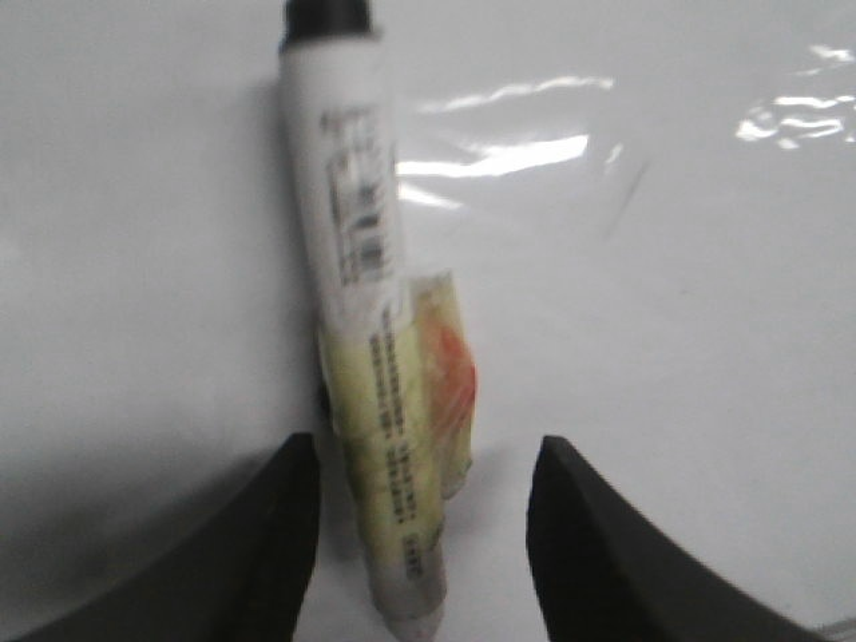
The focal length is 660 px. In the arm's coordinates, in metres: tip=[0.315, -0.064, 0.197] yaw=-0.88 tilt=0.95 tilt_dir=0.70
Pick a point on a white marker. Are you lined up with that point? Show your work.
White marker: at (337, 117)
Spot straight below the gripper: (426, 481)
Gap right in the image ≈ -0.014 m
Gap up in the image ≈ 0.032 m
Image right, in the arm's axes = (cos(yaw), sin(yaw)) = (cos(-0.88), sin(-0.88)) = (0.637, -0.771)
Image up, in the arm's axes = (-sin(yaw), cos(yaw)) = (0.771, 0.637)
Move = gap right × image right + gap up × image up = -0.014 × (0.637, -0.771) + 0.032 × (0.771, 0.637) = (0.016, 0.031) m
Target = tip + move = (0.315, -0.064) + (0.016, 0.031) = (0.331, -0.033) m
Length of the move = √(0.016² + 0.031²) = 0.035 m
Lined up (within 0.02 m)? 0.035 ≥ 0.02, so no
